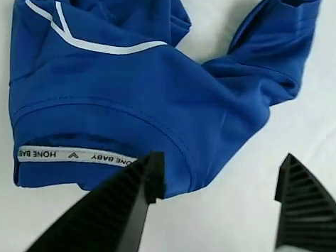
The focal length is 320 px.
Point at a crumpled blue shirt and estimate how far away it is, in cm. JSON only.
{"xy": [136, 81], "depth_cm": 18.7}
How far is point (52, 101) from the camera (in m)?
0.188
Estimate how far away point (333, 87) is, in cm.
20.9
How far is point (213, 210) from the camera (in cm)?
23.0
